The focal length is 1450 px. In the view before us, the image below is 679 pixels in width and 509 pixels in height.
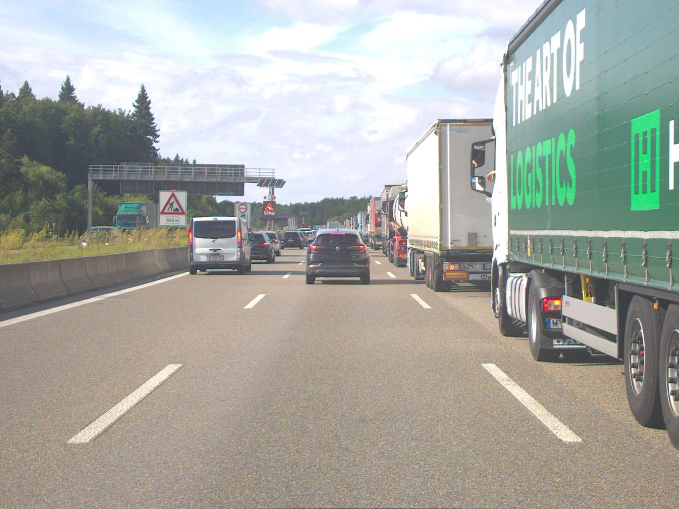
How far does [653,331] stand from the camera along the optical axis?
1118cm

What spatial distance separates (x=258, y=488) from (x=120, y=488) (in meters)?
0.83

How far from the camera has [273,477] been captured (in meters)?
8.96

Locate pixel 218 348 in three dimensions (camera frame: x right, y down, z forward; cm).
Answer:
(-157, 121, 1886)

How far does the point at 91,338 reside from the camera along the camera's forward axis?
20.4 meters

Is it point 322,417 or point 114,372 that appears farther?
point 114,372

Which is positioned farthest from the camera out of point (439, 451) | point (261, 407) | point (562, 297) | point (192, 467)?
point (562, 297)

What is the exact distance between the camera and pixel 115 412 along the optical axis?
40.2ft

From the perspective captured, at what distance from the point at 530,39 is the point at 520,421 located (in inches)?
295

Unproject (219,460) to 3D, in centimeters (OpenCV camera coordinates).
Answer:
(-80, 137, 975)

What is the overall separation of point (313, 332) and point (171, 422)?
987cm

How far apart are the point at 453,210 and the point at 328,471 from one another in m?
23.3

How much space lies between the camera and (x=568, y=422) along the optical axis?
11635 mm

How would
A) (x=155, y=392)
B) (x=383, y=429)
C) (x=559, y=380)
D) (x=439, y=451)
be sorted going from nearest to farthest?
(x=439, y=451) → (x=383, y=429) → (x=155, y=392) → (x=559, y=380)

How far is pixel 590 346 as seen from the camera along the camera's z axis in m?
16.1

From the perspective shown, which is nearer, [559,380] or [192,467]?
[192,467]

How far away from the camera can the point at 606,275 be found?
12674mm

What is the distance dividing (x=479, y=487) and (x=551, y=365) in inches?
315

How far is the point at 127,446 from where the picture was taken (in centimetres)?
1034

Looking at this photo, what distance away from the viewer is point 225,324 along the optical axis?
76.5 ft

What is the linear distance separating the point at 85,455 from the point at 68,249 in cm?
2702

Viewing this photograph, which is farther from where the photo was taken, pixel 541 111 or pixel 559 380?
pixel 541 111

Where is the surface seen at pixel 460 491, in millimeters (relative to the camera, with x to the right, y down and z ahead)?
(712, 1390, 8586)
